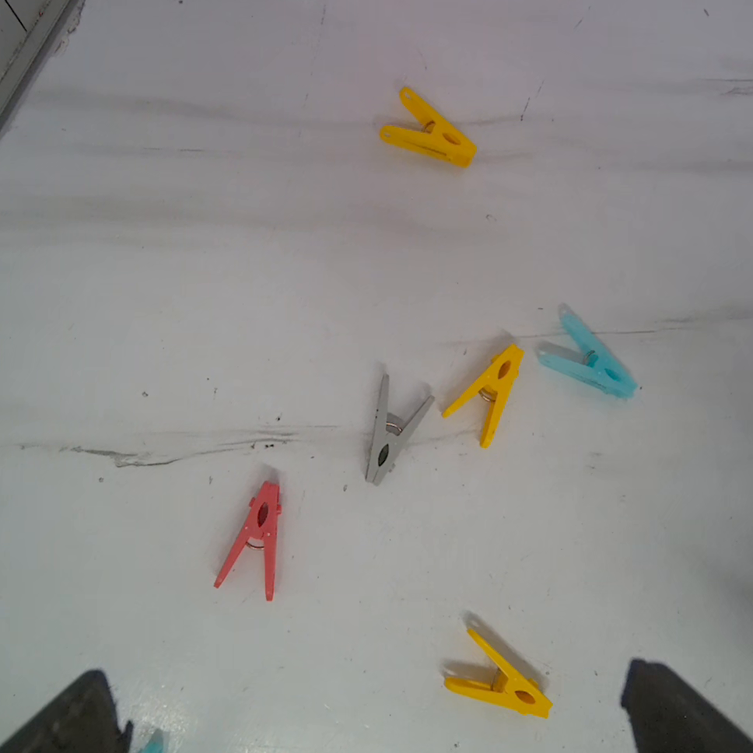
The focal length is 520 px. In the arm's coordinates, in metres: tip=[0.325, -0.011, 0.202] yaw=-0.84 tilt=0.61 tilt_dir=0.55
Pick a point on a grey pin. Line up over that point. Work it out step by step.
Grey pin: at (393, 432)
Spot straight below the gripper: (307, 536)
Gap right in the picture ≈ 0.047 m
Gap up in the picture ≈ 0.052 m
Picture right, in the arm's axes = (cos(yaw), sin(yaw)) = (cos(-0.84), sin(-0.84)) = (0.667, -0.745)
Picture up, in the arm's axes = (-sin(yaw), cos(yaw)) = (0.745, 0.667)
Move = gap right · picture right + gap up · picture up = 0.047 · (0.667, -0.745) + 0.052 · (0.745, 0.667) = (0.070, 0.000) m
Goal = tip + move = (0.325, -0.011) + (0.070, 0.000) = (0.395, -0.011) m
Length of the move = √(0.070² + 0.000²) = 0.070 m
Lined up before moving (within 0.02 m)? 0.070 ≥ 0.02, so no
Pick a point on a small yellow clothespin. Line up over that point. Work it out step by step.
Small yellow clothespin: at (435, 141)
Spot straight below the gripper: (307, 536)
Gap right in the picture ≈ 0.071 m
Gap up in the picture ≈ 0.209 m
Picture right, in the arm's axes = (cos(yaw), sin(yaw)) = (cos(-0.84), sin(-0.84)) = (0.667, -0.745)
Picture up, in the arm's axes = (-sin(yaw), cos(yaw)) = (0.745, 0.667)
Move = gap right · picture right + gap up · picture up = 0.071 · (0.667, -0.745) + 0.209 · (0.745, 0.667) = (0.203, 0.087) m
Goal = tip + move = (0.325, -0.011) + (0.203, 0.087) = (0.528, 0.076) m
Length of the move = √(0.203² + 0.087²) = 0.221 m
Lined up before moving (within 0.02 m)? 0.221 ≥ 0.02, so no
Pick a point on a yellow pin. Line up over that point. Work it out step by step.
Yellow pin: at (492, 383)
Spot straight below the gripper: (307, 536)
Gap right in the picture ≈ 0.101 m
Gap up in the picture ≈ 0.078 m
Picture right, in the arm's axes = (cos(yaw), sin(yaw)) = (cos(-0.84), sin(-0.84)) = (0.667, -0.745)
Picture up, in the arm's axes = (-sin(yaw), cos(yaw)) = (0.745, 0.667)
Move = gap right · picture right + gap up · picture up = 0.101 · (0.667, -0.745) + 0.078 · (0.745, 0.667) = (0.125, -0.023) m
Goal = tip + move = (0.325, -0.011) + (0.125, -0.023) = (0.450, -0.034) m
Length of the move = √(0.125² + (-0.023)²) = 0.127 m
Lined up before moving (within 0.02 m)? 0.127 ≥ 0.02, so no
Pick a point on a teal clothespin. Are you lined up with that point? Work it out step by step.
Teal clothespin: at (600, 371)
Spot straight below the gripper: (307, 536)
Gap right in the picture ≈ 0.165 m
Gap up in the picture ≈ 0.085 m
Picture right, in the arm's axes = (cos(yaw), sin(yaw)) = (cos(-0.84), sin(-0.84)) = (0.667, -0.745)
Picture up, in the arm's axes = (-sin(yaw), cos(yaw)) = (0.745, 0.667)
Move = gap right · picture right + gap up · picture up = 0.165 · (0.667, -0.745) + 0.085 · (0.745, 0.667) = (0.173, -0.066) m
Goal = tip + move = (0.325, -0.011) + (0.173, -0.066) = (0.498, -0.077) m
Length of the move = √(0.173² + (-0.066)²) = 0.185 m
Lined up (within 0.02 m)? 0.185 ≥ 0.02, so no
